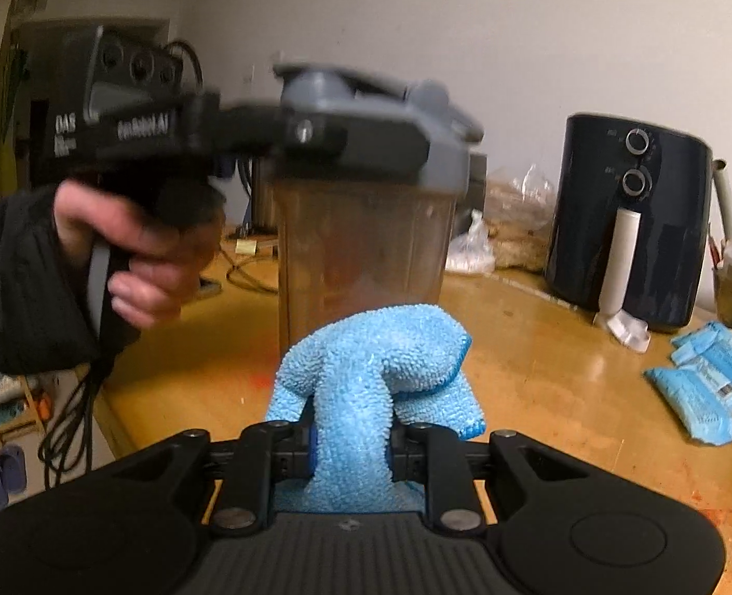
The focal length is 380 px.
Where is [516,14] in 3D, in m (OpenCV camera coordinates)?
(0.437, -0.804, 0.814)

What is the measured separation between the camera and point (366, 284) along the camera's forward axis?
156mm

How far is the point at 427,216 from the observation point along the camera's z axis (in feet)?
0.495

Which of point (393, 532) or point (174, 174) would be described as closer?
point (393, 532)

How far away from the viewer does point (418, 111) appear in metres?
0.147

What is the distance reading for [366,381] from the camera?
103 mm

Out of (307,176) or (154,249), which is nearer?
(307,176)

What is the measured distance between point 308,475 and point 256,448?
0.018m

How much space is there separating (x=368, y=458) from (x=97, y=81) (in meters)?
0.199

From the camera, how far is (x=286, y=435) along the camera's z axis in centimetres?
9.3

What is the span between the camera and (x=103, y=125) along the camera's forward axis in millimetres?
112

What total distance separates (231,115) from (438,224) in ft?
0.306

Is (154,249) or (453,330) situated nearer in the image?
(453,330)

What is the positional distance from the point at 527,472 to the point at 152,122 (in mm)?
136

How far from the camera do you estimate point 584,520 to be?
5.0 cm

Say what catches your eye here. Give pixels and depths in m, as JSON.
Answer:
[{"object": "container", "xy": [365, 254], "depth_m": 0.151}]

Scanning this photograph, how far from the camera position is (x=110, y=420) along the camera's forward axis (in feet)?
0.723

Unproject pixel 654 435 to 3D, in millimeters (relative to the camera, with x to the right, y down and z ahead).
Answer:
(238, 108, 234)
